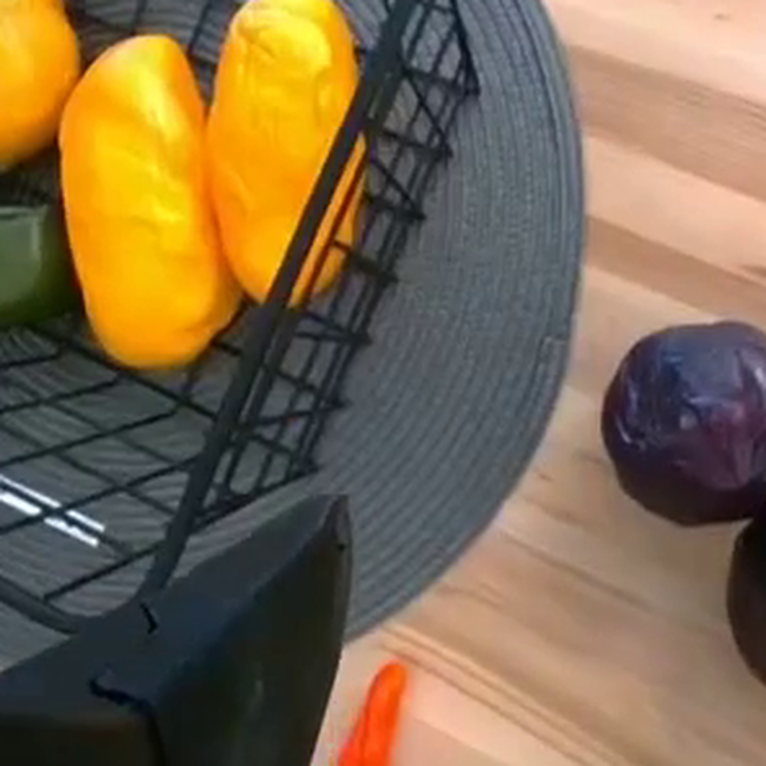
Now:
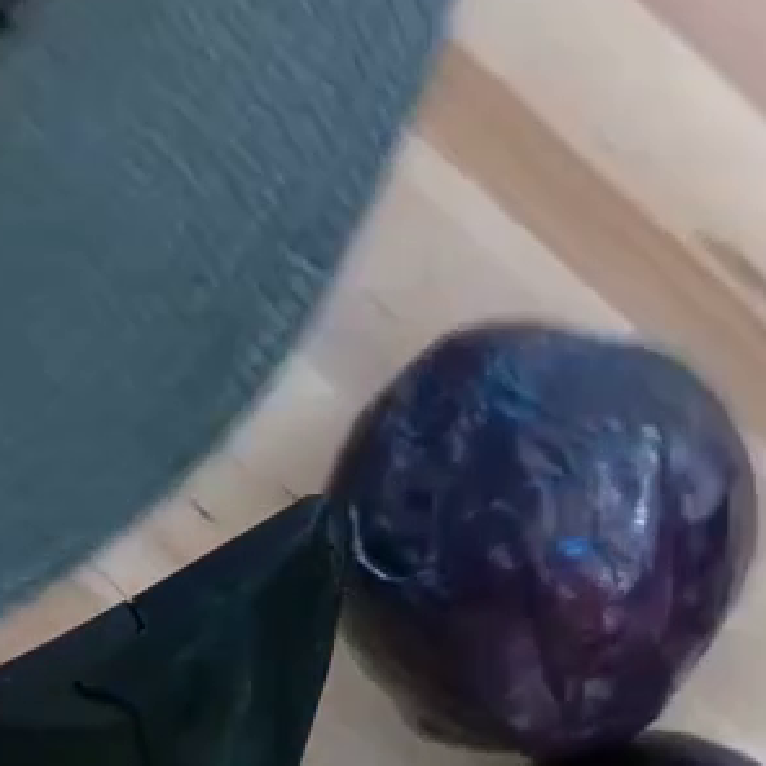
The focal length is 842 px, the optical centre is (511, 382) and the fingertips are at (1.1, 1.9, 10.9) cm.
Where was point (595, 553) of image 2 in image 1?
[720, 399]
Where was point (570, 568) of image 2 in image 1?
[714, 408]
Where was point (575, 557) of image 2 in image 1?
[713, 403]
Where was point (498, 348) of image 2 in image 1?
[657, 338]
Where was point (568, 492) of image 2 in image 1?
[704, 381]
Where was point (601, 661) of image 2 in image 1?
[735, 440]
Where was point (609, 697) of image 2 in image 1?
[751, 452]
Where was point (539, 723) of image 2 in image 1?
[722, 478]
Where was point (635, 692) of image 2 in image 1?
[762, 446]
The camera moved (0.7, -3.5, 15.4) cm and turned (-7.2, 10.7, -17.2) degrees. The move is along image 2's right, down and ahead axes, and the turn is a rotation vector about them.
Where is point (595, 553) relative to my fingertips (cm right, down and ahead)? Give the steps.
Same point in image 1: (720, 399)
Lens distortion: small
Without the rotation = (720, 399) rotated by (7.2, -10.7, 17.2) degrees = (563, 332)
Shift in y = 332 - 553 = -221 px
Pixels from centre = 332 - 382 = -50 px
Depth = (focal length × move down - pixels from centre × move ahead) / shift = (842 × (-3.5) - (-50) × 15.4) / (-221) = (-2947 - (-770)) / (-221) = -2177 / (-221) = 9.9 cm
Right of the camera = (x - centre x) × depth / focal length = (595 - 511) × 9.9 / 842 = 1.0 cm
Down from the camera = (y - centre y) × depth / focal length = (553 - 382) × 9.9 / 842 = 2.0 cm
Offset = (right, down, depth) - fingertips = (1.0, 2.0, 9.9) - (1.1, 1.9, 10.9) = (-0.1, 0.1, -1.0) cm
Would closing now pinch that exact spot? yes
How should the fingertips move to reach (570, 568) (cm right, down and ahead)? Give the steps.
Same point in image 1: (714, 408)
Lens distortion: small
Without the rotation = (714, 408) rotated by (7.2, -10.7, 17.2) degrees = (555, 338)
Shift in y = 338 - 568 = -230 px
Pixels from centre = 338 - 382 = -44 px
Depth = (focal length × move down - pixels from centre × move ahead) / shift = (842 × (-3.5) - (-44) × 15.4) / (-230) = (-2947 - (-677.6)) / (-230) = -2269.4 / (-230) = 9.9 cm
Right of the camera = (x - centre x) × depth / focal length = (570 - 511) × 9.9 / 842 = 0.7 cm
Down from the camera = (y - centre y) × depth / focal length = (568 - 382) × 9.9 / 842 = 2.2 cm
Offset = (right, down, depth) - fingertips = (0.7, 2.2, 9.9) - (1.1, 1.9, 10.9) = (-0.4, 0.3, -1.0) cm
Would closing now pinch that exact spot? yes
